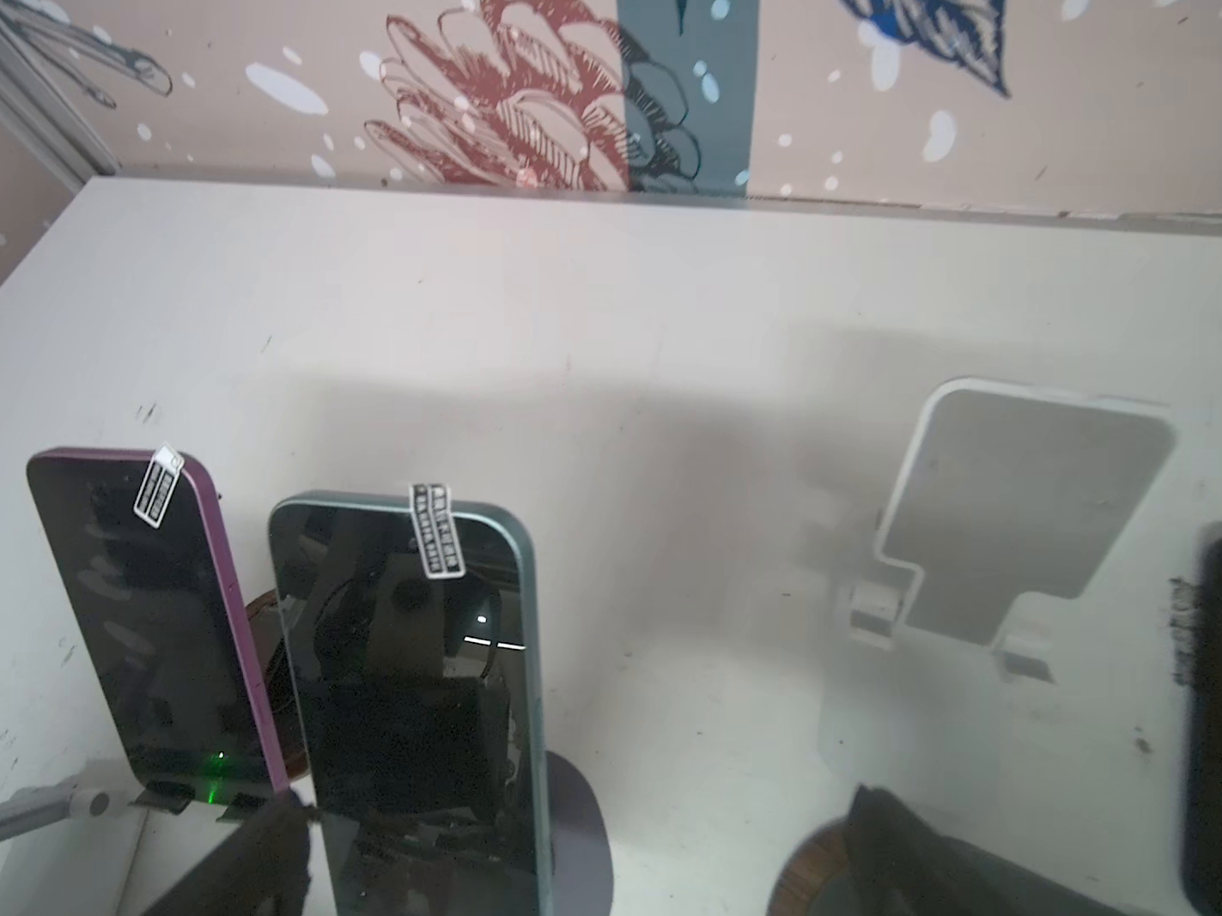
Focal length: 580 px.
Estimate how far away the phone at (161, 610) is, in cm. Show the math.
Physical size ≈ 14.5 cm
Edges: (110, 450), (224, 804)
Size in the image = sqrt((224 - 110)^2 + (804 - 450)^2) = 372 px
Depth = focal length * physical size / size in the image = 580 * 14.5 / 372 = 22.6 cm
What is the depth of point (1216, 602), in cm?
23.9
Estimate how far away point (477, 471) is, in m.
0.335
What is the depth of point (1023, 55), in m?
0.316
